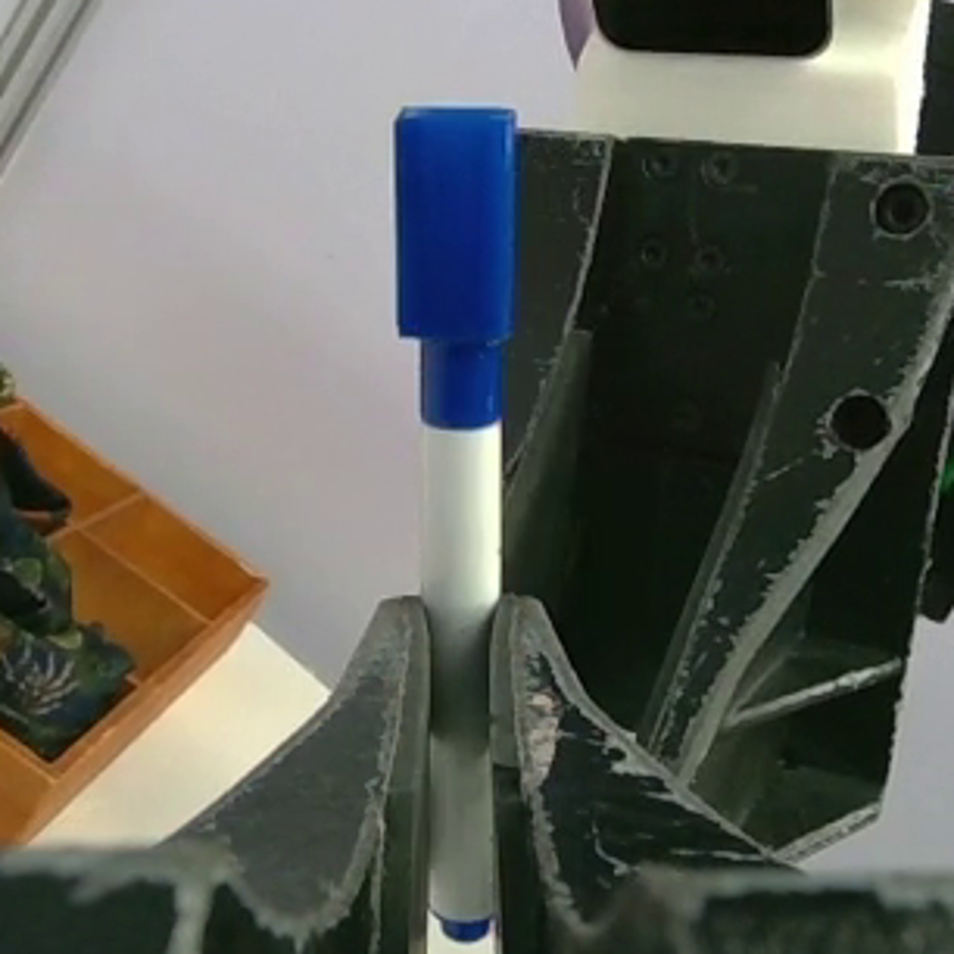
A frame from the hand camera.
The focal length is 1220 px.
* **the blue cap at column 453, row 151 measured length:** 1.3 inches.
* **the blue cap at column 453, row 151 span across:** 0.5 inches.
